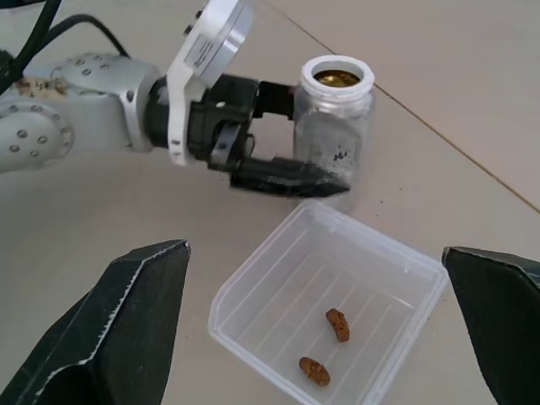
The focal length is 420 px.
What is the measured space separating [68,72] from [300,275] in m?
0.198

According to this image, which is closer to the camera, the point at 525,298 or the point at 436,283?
the point at 525,298

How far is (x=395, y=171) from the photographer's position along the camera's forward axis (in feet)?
1.156

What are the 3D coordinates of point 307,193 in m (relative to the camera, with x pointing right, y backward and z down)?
(0.025, -0.276, -0.006)

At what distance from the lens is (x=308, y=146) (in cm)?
27.9

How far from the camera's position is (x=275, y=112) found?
0.302m

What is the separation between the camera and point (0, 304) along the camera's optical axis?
0.281m

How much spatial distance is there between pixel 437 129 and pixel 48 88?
0.317m

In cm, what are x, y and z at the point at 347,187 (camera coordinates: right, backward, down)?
(5.3, -28.7, -1.0)

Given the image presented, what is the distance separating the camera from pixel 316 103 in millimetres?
261

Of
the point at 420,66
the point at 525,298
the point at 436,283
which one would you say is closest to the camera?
the point at 525,298

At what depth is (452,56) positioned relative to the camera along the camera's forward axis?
46.6 centimetres

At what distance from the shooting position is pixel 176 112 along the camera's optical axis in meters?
0.256

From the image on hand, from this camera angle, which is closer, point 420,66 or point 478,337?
point 478,337

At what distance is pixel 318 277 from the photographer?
0.936ft

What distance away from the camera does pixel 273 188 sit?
27.3cm

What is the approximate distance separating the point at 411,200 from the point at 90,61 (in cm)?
25.1

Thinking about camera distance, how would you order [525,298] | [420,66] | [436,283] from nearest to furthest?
[525,298], [436,283], [420,66]

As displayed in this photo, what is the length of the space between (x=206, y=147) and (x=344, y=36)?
31.5 centimetres

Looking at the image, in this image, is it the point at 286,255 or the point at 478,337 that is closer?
the point at 478,337

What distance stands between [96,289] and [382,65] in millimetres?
448

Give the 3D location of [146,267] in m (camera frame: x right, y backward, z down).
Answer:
(-0.022, -0.077, 0.012)

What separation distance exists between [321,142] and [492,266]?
198 millimetres
